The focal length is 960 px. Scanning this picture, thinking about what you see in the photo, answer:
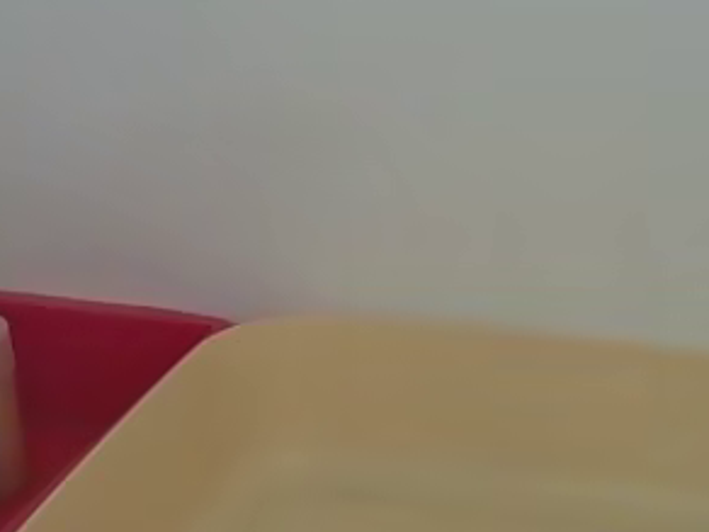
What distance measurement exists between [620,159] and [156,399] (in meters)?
0.214

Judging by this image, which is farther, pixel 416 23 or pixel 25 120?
pixel 25 120

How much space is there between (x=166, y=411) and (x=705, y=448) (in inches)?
9.17

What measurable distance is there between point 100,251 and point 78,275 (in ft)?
0.066

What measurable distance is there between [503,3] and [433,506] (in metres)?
0.221

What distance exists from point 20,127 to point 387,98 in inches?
7.37

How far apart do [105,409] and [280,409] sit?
100mm

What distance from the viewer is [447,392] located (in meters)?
0.443

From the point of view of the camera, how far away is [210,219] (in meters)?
0.466

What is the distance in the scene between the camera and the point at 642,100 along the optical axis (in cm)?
39.6

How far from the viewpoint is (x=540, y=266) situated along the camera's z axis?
42.7 centimetres

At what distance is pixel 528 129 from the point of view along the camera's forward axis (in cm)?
41.2

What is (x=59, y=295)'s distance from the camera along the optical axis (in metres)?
0.502

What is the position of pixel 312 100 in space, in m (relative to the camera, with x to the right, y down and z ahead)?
(-0.019, -0.072, 0.434)

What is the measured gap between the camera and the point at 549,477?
0.442 meters

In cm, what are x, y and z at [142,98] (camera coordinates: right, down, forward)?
(-9.9, -7.8, 45.5)

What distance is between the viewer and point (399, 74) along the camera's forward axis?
42.0 cm

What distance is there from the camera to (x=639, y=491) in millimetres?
426

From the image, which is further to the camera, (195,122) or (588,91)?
(195,122)

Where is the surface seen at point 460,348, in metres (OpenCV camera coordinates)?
(0.048, 0.038, 0.434)

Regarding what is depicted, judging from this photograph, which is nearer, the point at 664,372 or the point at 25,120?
the point at 664,372
